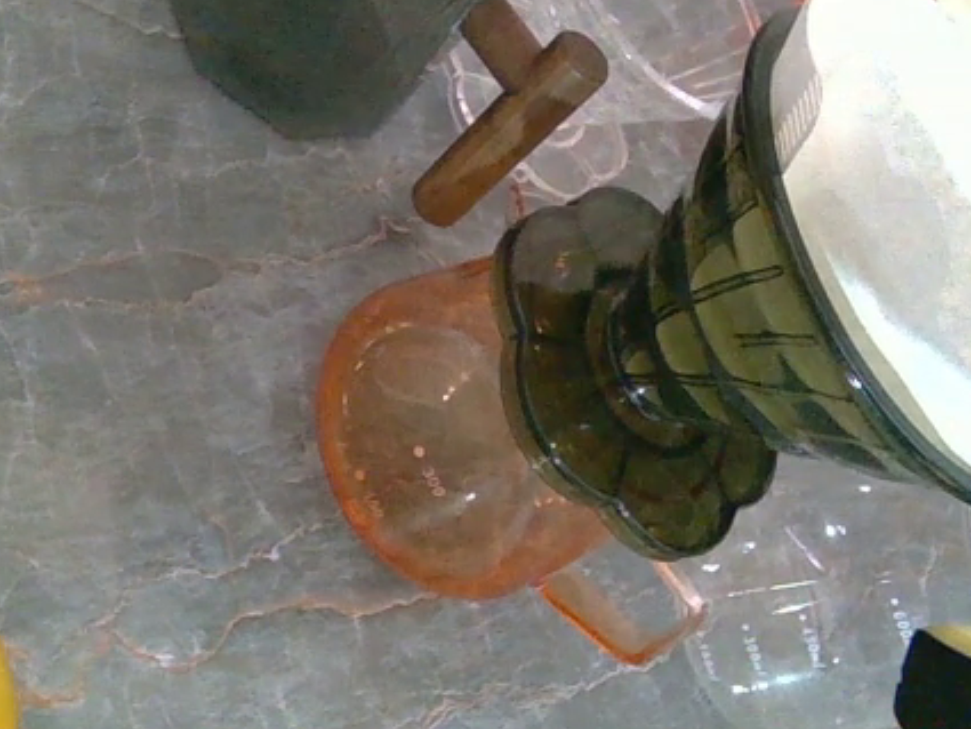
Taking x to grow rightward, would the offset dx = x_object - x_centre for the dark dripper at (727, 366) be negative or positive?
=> Positive.
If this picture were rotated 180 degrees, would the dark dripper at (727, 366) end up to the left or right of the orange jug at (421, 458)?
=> Left.
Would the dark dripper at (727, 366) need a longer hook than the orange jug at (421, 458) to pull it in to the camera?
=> No.
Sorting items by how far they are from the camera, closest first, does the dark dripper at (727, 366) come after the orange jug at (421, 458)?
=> No.
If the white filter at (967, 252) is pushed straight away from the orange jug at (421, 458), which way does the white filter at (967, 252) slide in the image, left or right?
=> Right.
